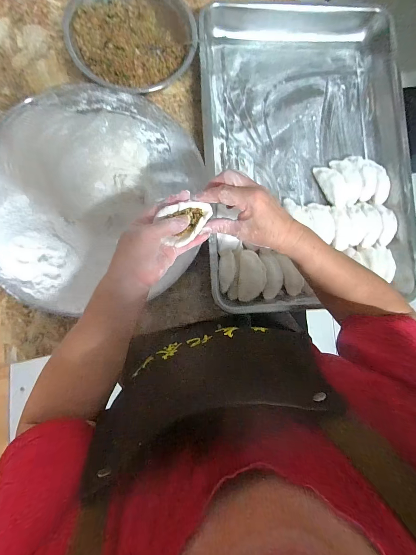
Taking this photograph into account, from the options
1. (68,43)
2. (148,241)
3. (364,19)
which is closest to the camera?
(148,241)

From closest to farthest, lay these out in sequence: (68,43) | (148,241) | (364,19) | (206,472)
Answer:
1. (206,472)
2. (148,241)
3. (68,43)
4. (364,19)

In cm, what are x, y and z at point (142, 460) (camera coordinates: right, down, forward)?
(-5.5, 15.2, 22.4)

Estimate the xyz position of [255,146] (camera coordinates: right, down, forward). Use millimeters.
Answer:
(96, -268, 502)

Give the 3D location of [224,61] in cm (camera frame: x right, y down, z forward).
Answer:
(3.3, -44.5, 49.7)

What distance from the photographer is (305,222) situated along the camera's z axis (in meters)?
0.480

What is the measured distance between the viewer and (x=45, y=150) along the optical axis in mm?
391

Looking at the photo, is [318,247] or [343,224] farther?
[343,224]

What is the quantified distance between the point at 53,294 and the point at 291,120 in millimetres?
567

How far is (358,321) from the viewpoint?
1.062 ft

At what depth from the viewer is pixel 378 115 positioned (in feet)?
1.669

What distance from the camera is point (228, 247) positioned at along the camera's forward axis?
0.443 metres

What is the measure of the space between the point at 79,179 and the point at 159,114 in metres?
0.187

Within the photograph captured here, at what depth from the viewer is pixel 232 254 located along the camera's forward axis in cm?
44.4

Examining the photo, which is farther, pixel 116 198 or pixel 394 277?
pixel 394 277

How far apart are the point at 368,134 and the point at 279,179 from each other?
0.728ft

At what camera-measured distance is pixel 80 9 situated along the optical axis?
42.3 centimetres

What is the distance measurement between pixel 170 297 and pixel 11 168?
33.1 centimetres

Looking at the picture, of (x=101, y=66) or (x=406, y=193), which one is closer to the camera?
(x=101, y=66)

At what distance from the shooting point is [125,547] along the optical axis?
0.591 feet

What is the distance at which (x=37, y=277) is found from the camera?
45.1cm

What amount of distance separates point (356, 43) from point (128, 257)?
68.3cm

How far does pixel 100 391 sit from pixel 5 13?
0.715 metres
